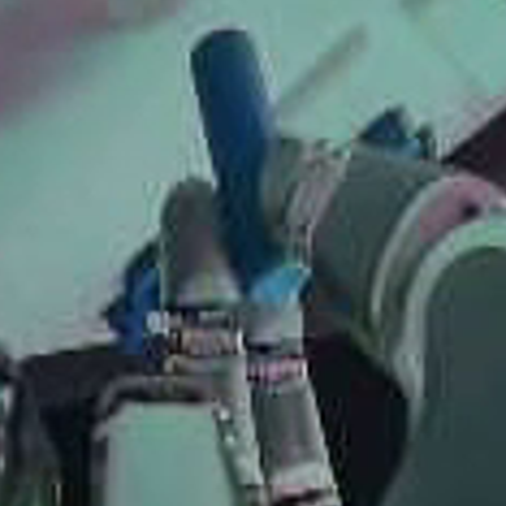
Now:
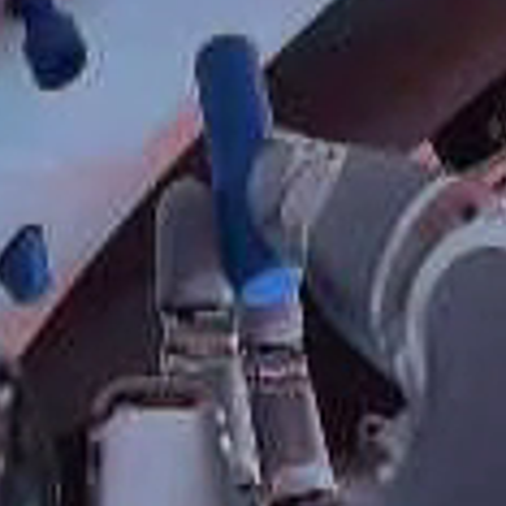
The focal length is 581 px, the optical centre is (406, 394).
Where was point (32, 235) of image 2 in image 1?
[429, 125]
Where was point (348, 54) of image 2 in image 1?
out of view
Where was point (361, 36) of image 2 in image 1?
out of view
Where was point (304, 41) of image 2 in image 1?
out of view
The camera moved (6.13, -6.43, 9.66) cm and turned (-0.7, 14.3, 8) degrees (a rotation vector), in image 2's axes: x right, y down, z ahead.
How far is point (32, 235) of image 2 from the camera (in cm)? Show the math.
In image 1: (429, 125)
Lens distortion: too large to triangulate
Estimated depth: about 18.3 cm
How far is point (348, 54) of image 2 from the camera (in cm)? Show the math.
In image 1: out of view, so can't triangulate
Estimated depth: about 29.3 cm
